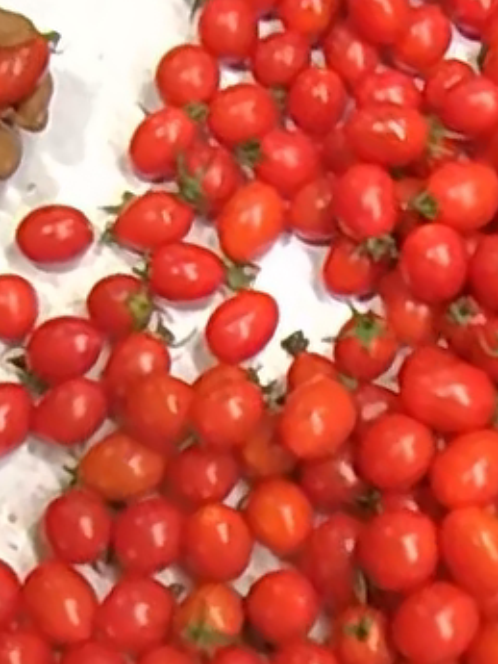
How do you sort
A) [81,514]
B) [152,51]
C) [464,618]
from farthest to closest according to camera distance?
1. [152,51]
2. [81,514]
3. [464,618]

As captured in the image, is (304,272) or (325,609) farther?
(304,272)

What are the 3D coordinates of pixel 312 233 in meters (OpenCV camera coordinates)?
(0.026, -0.040, 0.469)

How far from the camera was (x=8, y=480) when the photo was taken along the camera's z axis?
0.453 m

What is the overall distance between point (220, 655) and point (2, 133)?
8.50 inches

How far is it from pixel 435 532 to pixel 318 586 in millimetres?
49

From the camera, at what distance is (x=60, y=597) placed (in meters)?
0.418

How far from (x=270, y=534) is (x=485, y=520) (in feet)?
0.262

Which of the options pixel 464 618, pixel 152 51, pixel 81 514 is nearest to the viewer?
pixel 464 618

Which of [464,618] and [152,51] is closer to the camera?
[464,618]

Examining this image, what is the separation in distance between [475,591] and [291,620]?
0.065 metres

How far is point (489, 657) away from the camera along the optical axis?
385 mm

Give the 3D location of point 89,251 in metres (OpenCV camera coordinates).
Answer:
(-0.065, -0.033, 0.474)

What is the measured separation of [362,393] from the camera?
429mm

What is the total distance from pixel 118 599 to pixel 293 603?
62 millimetres

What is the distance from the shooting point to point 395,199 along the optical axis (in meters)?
0.437

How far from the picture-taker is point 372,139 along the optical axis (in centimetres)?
44.0

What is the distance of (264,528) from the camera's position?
419mm

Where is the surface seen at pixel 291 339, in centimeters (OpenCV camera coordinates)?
(1.7, 0.3, 45.8)

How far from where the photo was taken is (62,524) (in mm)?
431

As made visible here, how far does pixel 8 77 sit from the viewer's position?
0.449m

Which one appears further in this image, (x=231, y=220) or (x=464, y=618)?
(x=231, y=220)

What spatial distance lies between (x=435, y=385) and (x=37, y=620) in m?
0.162
